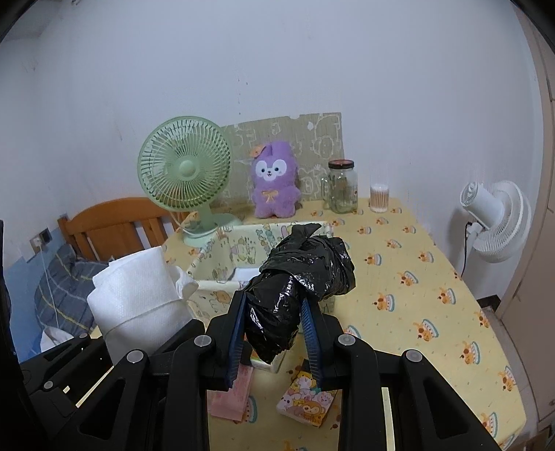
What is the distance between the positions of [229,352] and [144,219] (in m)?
0.89

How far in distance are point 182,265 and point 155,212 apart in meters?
0.40

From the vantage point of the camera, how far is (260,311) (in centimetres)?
9.9

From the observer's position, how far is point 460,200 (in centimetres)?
54.7

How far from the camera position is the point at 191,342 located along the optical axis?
2.78 inches

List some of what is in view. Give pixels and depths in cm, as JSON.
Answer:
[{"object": "crumpled plastic bag", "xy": [301, 282], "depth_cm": 10.6}, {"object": "yellow tablecloth", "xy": [414, 282], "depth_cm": 32.8}]

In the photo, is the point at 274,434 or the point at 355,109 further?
the point at 355,109

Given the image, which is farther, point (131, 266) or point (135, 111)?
point (135, 111)

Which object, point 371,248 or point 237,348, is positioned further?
point 371,248

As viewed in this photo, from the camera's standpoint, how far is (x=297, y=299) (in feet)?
0.34

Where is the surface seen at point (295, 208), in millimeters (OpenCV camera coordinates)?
(55, -53, 692)

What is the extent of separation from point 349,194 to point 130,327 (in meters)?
0.58

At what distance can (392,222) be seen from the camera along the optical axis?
0.53m

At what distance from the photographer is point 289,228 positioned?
0.37 meters

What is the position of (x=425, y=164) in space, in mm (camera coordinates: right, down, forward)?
(496, -214, 618)

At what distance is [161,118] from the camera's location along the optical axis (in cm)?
63.8

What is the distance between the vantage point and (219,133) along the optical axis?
0.45 meters

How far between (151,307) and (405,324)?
309mm
